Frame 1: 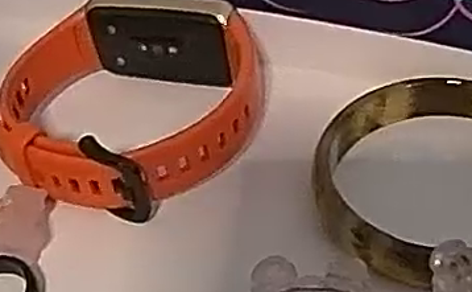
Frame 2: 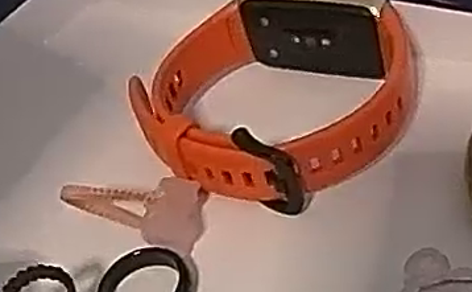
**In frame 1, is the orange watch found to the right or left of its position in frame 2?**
left

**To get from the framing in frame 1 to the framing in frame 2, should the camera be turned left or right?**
left

